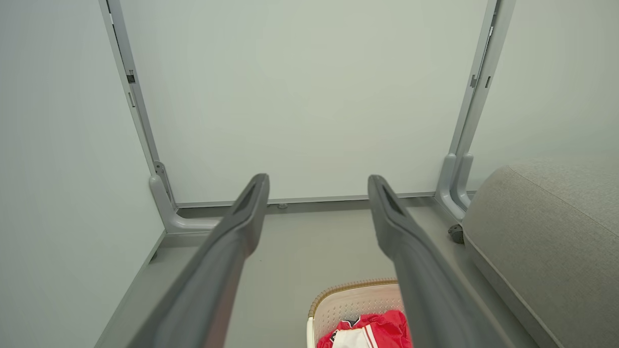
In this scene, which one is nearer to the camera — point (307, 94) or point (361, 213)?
point (307, 94)

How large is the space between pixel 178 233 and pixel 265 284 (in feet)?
0.98

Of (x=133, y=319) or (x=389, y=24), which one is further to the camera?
(x=389, y=24)

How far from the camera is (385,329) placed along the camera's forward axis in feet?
1.58

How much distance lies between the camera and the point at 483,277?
67.2 centimetres

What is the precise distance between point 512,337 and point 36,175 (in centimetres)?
94.1

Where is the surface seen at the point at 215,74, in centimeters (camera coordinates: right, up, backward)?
(-25.0, 26.5, -65.0)

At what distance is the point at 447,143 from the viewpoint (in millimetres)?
824

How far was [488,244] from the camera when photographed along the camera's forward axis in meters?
0.58

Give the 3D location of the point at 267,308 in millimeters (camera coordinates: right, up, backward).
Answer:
(-102, -328, -600)

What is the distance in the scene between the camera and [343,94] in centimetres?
71.1

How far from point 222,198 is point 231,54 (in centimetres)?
45.3

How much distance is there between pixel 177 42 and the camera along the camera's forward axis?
60.3 centimetres

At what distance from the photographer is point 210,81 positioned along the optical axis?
25.87 inches

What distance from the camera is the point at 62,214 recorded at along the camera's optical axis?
1.238ft

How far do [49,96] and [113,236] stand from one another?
286 mm

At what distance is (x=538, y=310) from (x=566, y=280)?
0.303 feet

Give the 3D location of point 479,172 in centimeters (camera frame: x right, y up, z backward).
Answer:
(62.6, 0.6, -89.3)

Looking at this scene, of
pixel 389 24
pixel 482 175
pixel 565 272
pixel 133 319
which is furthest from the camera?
pixel 482 175

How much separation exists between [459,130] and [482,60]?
0.22m

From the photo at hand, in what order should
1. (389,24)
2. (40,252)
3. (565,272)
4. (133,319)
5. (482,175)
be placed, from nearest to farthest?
1. (40,252)
2. (565,272)
3. (133,319)
4. (389,24)
5. (482,175)

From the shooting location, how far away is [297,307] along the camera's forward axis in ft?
1.98

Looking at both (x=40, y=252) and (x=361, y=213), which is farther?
(x=361, y=213)
